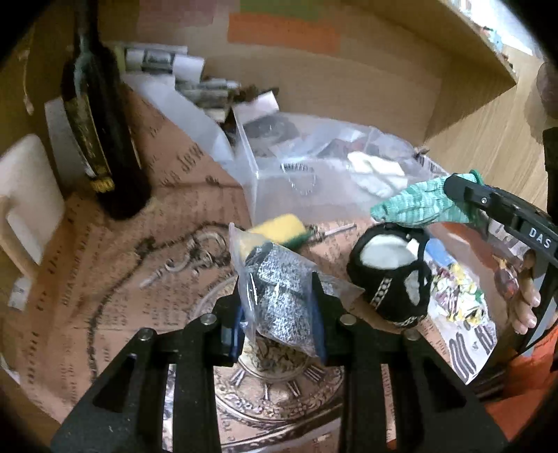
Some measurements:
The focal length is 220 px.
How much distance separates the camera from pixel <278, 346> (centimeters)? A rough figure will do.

14

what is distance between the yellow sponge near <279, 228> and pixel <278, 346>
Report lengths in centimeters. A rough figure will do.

9

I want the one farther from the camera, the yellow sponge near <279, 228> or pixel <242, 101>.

pixel <242, 101>

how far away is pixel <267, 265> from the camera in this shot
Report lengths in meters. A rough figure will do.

0.11

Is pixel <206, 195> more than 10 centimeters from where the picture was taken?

Yep.

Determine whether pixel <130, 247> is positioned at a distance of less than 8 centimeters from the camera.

Nope.

